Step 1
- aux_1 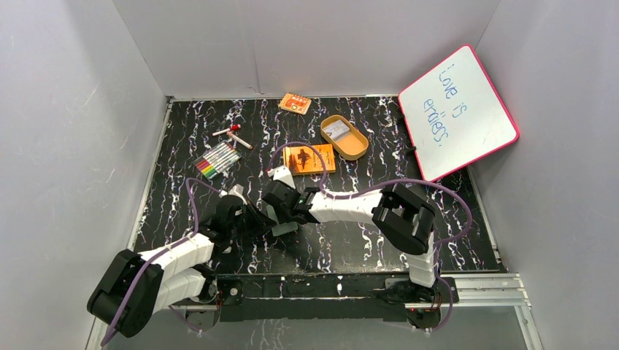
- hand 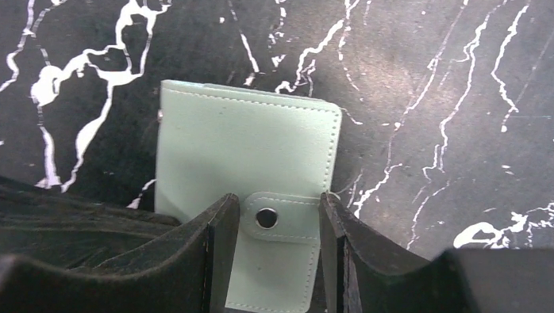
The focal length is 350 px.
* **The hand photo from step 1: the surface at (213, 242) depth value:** 9.9 cm
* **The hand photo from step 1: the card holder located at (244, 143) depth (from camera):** 14.8 cm
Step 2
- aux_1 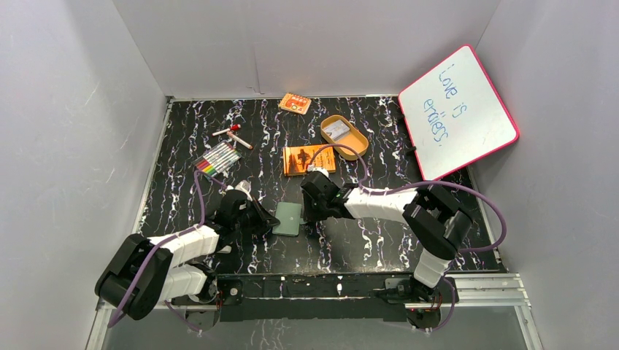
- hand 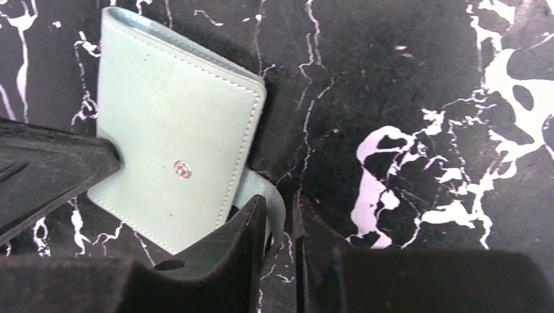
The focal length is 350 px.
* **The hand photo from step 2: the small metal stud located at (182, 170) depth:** 15.7 cm
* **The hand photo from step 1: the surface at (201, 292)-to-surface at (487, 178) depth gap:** 6.9 cm
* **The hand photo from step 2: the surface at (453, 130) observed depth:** 12.0 cm
